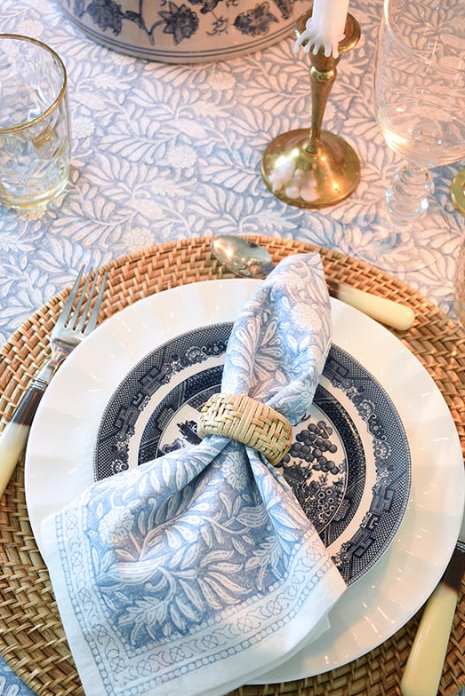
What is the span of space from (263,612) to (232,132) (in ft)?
1.63

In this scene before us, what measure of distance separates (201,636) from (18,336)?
30cm

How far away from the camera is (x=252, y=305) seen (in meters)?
0.53

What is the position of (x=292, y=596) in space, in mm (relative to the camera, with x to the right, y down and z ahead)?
(34, 140, 451)

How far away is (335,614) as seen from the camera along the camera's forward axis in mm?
501

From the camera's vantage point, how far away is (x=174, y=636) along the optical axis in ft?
1.48

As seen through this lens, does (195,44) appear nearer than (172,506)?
No

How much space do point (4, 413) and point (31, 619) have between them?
155 millimetres

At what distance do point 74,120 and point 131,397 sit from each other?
1.21 ft

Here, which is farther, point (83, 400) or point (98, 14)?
point (98, 14)

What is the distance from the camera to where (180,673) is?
1.47 ft

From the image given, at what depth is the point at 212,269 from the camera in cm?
68

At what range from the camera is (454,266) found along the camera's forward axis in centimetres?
71

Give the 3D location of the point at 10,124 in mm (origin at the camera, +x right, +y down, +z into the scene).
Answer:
(-205, -206, 741)

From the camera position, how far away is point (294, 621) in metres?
0.45

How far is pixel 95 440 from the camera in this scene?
536 mm

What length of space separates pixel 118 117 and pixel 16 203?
0.15 metres

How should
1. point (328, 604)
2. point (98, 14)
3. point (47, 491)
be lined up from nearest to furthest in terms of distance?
point (328, 604), point (47, 491), point (98, 14)

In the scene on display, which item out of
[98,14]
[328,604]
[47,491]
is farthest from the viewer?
[98,14]

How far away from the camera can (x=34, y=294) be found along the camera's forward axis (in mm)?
689

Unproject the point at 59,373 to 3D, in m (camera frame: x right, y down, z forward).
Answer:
(-0.12, 0.02, 0.58)

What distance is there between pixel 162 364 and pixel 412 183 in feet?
1.02

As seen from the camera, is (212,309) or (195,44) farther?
(195,44)
